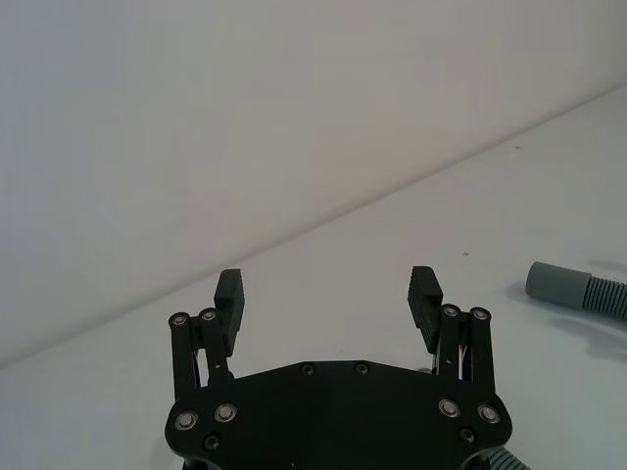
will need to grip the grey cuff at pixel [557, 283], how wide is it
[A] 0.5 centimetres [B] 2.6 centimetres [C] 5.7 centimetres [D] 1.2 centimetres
B
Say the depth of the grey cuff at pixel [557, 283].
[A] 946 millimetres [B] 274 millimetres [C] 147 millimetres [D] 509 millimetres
B
